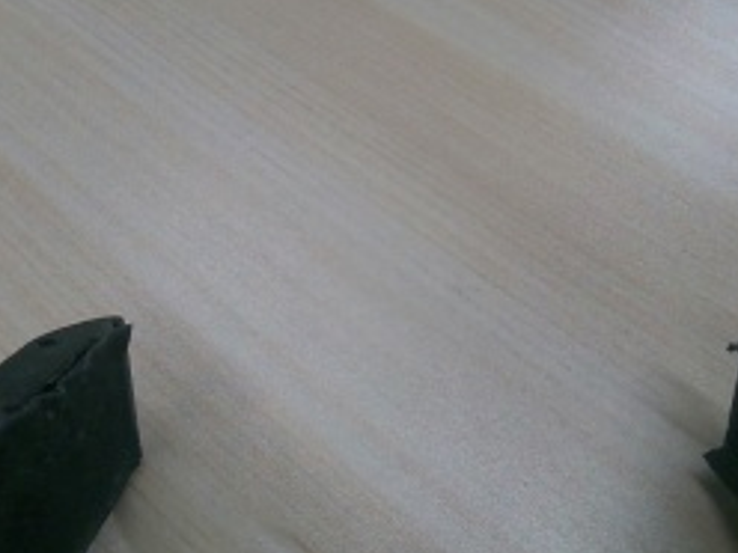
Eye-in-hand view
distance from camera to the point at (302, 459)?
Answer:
99 millimetres
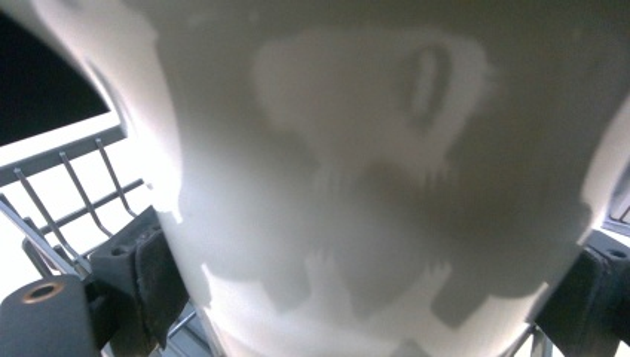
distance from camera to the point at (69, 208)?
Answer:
189 millimetres
